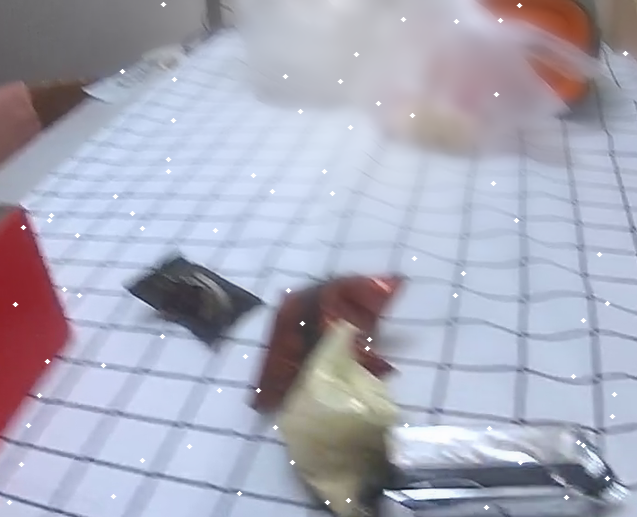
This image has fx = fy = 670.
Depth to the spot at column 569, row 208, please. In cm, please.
53.7 centimeters
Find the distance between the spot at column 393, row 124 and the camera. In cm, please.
66.6 centimeters
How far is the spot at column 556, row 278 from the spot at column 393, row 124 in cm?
27.9 centimeters
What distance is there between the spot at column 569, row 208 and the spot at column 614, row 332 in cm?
17.1 centimeters
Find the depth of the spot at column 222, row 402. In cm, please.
38.2 centimeters
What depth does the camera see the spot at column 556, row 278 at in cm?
44.7 centimeters
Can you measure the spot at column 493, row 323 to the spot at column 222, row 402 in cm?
17.6 centimeters
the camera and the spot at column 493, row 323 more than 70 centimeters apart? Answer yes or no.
no
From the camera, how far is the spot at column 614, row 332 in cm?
39.2 centimeters
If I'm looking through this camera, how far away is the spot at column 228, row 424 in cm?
36.6 centimeters
